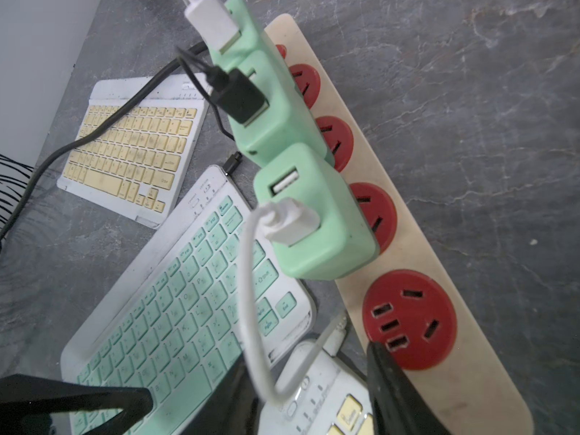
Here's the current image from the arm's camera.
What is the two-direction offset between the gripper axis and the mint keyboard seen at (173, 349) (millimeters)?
107 mm left and 77 mm down.
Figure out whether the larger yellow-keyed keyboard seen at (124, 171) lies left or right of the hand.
Left.
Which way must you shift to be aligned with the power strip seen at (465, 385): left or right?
Right.
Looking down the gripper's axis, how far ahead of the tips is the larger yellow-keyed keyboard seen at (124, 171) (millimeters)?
Approximately 195 mm.
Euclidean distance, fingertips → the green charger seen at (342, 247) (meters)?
Approximately 0.05 m.
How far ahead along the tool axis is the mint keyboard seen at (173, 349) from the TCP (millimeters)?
Approximately 58 mm.
